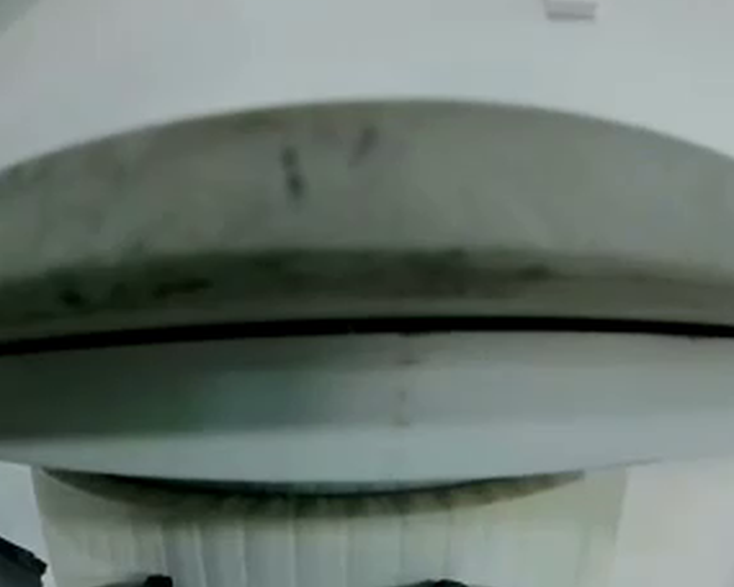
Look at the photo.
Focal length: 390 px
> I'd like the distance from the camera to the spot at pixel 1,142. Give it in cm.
95.3 cm.
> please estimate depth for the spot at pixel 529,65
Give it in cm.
63.4 cm.
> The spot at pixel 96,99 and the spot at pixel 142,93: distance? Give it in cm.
18.0 cm.
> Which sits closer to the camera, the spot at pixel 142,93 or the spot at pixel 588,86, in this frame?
The spot at pixel 588,86.
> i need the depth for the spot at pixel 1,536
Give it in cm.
83.8 cm.
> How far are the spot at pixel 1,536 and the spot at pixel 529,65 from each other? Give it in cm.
202.0 cm.
